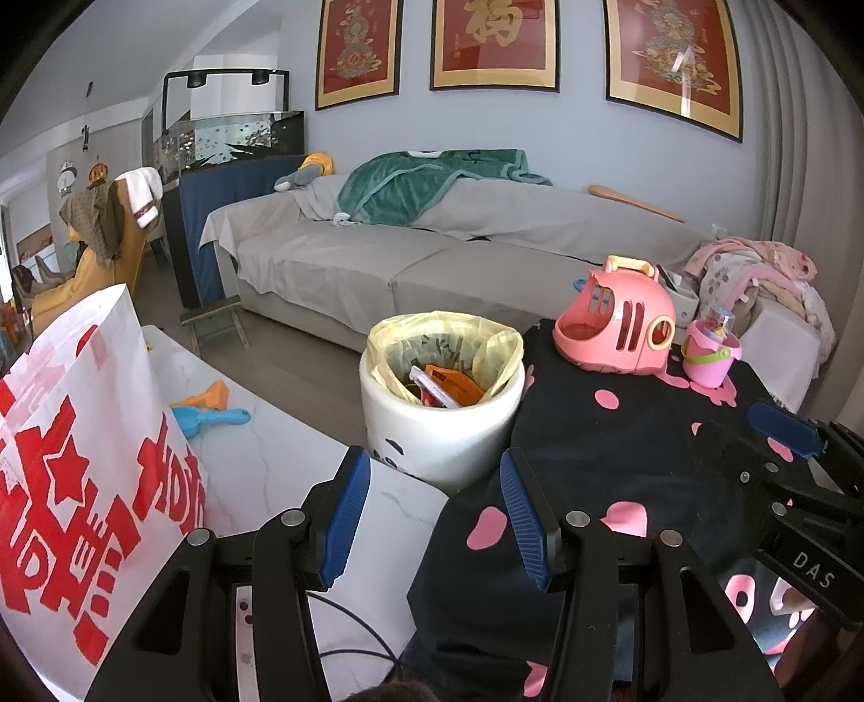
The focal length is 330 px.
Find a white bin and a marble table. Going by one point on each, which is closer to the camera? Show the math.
White bin: pixel (443, 427), depth ≈ 38.4 cm
Marble table: pixel (260, 438), depth ≈ 48.1 cm
Comparison: 38.4 < 48.1
Closer to the camera: white bin
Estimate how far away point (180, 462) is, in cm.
31.3
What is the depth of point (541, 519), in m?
0.076
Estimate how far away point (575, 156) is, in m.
1.220
